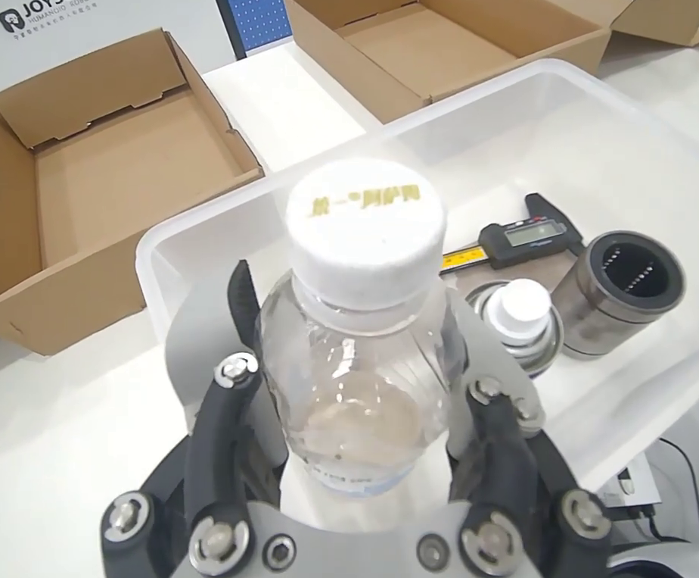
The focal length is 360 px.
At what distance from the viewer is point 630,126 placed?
21.0 centimetres

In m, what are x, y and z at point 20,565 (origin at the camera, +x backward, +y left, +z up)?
(-0.203, 0.200, -0.167)

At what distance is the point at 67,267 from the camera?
232 millimetres

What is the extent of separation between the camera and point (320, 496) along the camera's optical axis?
0.205 m

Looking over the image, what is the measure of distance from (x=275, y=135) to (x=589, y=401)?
0.376 metres

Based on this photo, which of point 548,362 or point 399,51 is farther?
point 399,51

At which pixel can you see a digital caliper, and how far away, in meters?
(527,239), 0.259 meters

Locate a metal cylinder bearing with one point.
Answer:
(622, 292)

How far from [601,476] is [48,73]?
59.2 cm

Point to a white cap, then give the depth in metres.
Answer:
(523, 319), 0.122 metres

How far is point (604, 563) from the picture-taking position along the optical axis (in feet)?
0.196

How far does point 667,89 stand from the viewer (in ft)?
1.195

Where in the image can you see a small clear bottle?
(365, 319)

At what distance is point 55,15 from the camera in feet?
5.261

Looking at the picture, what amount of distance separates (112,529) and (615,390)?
0.843 ft

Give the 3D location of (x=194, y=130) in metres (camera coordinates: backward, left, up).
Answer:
(-0.412, 0.174, 0.177)

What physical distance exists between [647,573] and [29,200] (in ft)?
3.128

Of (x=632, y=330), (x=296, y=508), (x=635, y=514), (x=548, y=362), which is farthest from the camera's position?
(x=635, y=514)

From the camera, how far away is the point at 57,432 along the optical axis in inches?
9.71

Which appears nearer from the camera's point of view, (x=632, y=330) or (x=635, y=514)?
(x=632, y=330)

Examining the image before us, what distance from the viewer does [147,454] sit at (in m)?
0.231
